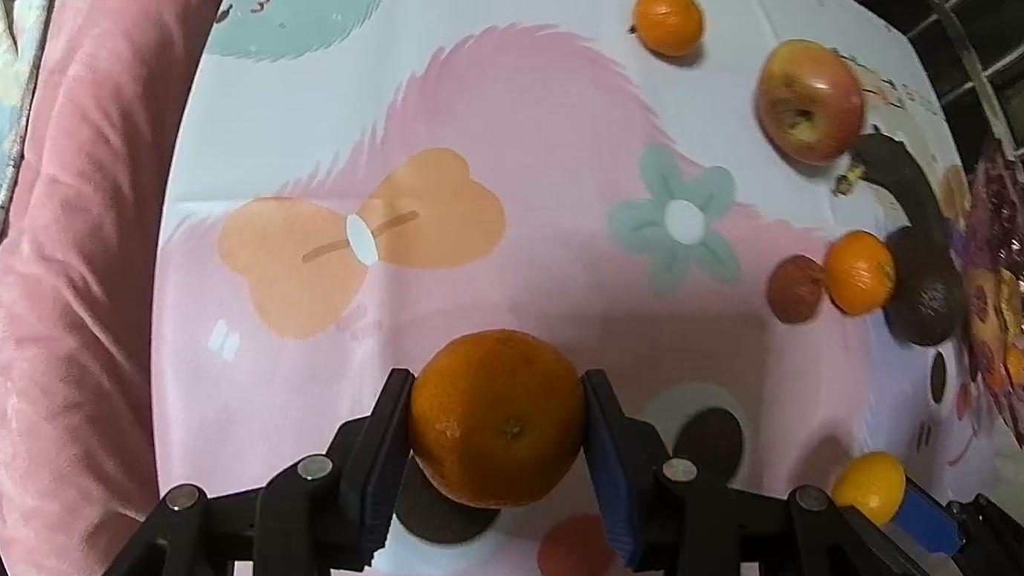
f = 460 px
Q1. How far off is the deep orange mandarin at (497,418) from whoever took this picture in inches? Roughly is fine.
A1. about 4 in

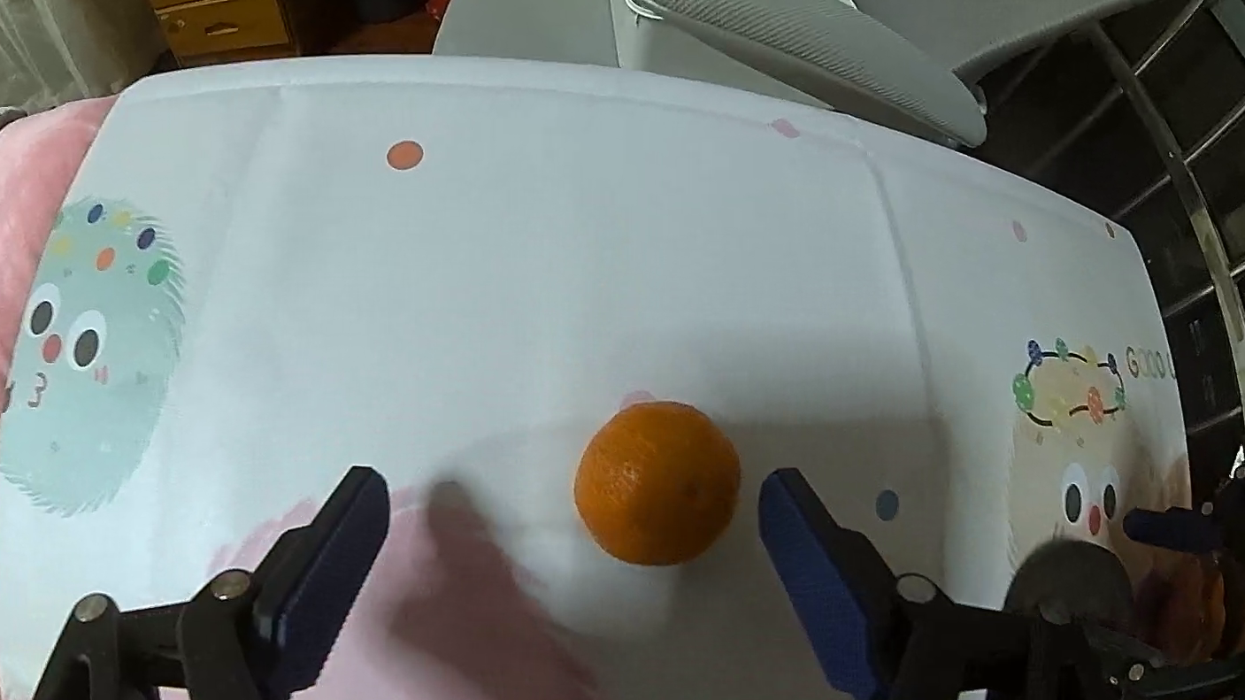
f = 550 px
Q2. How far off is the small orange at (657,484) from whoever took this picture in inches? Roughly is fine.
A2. about 4 in

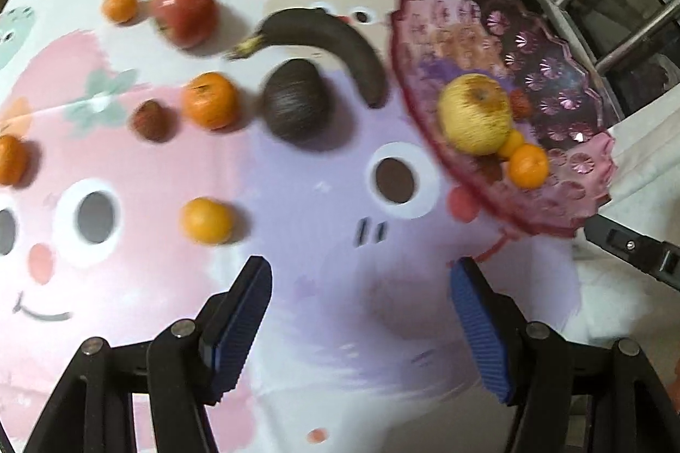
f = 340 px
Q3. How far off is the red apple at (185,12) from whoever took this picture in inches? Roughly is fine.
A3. about 9 in

